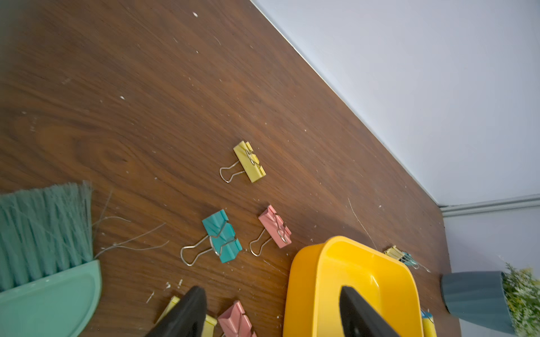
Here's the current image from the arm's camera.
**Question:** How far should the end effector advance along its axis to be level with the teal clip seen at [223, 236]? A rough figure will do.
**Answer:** 100 millimetres

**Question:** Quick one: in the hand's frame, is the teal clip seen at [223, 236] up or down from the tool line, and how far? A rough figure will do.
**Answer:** 59 millimetres down

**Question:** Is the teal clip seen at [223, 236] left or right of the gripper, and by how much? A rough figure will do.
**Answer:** 53 millimetres left

